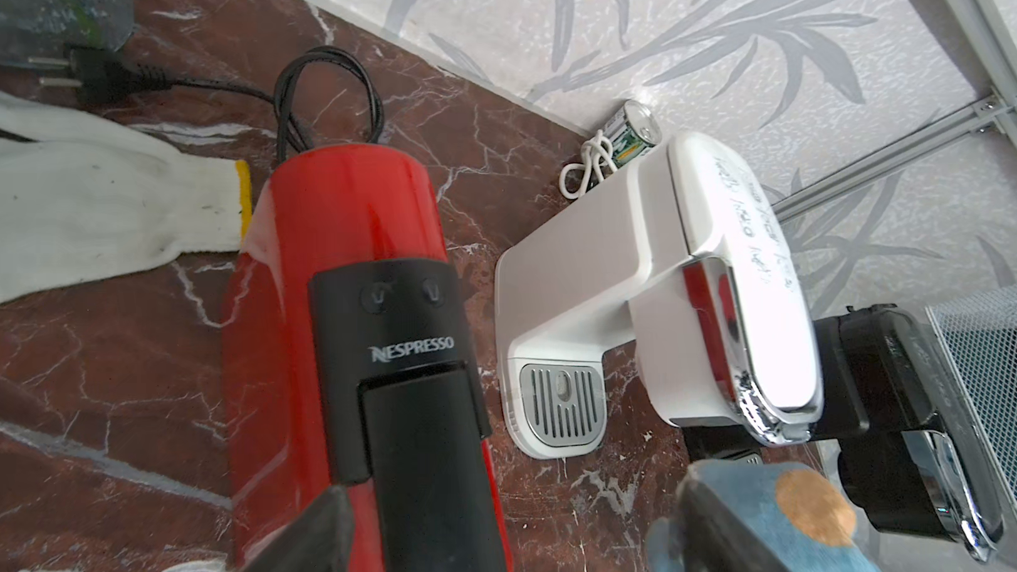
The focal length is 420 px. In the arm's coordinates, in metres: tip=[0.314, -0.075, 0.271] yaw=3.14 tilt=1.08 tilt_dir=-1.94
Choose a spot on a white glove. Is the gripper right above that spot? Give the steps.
White glove: at (60, 218)
Spot straight below the gripper: (415, 507)
Gap right in the image ≈ -0.178 m
Gap up in the image ≈ 0.151 m
Image right, in the arm's axes = (cos(yaw), sin(yaw)) = (cos(3.14), sin(3.14)) = (-1.000, 0.002)
Image up, in the arm's axes = (-sin(yaw), cos(yaw)) = (-0.002, -1.000)
Move = gap right × image right + gap up × image up = -0.178 × (-1.000, 0.002) + 0.151 × (-0.002, -1.000) = (0.178, -0.151) m
New position = tip + move = (0.314, -0.075) + (0.178, -0.151) = (0.492, -0.226) m
Distance to move = √(0.178² + (-0.151)²) = 0.233 m
Lined up (within 0.02 m)? 0.233 ≥ 0.02, so no
